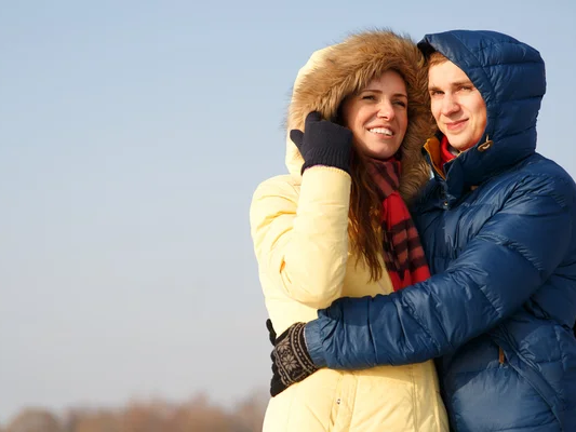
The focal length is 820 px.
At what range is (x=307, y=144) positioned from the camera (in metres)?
2.92

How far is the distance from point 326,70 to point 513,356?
1.27 metres

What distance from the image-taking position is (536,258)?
2.84m

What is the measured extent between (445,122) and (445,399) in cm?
106

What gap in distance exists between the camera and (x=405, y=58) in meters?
3.27

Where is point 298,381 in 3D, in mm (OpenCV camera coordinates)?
(38, 579, 2864)

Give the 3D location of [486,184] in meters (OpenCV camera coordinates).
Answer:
(0.74, -0.12, 3.08)

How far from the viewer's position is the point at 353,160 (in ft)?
10.4

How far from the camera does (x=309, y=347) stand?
2.81 meters

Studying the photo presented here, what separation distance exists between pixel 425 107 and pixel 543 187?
0.66m

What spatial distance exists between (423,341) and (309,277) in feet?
1.42

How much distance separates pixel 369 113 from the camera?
322cm

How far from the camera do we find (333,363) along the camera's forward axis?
9.08ft

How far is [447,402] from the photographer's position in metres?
2.94

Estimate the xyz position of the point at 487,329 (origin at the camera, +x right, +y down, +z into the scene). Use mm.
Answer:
(678, 387, 2793)

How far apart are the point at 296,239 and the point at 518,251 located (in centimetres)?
77

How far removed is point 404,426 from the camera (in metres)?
2.77

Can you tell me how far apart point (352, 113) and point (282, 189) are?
1.50 ft
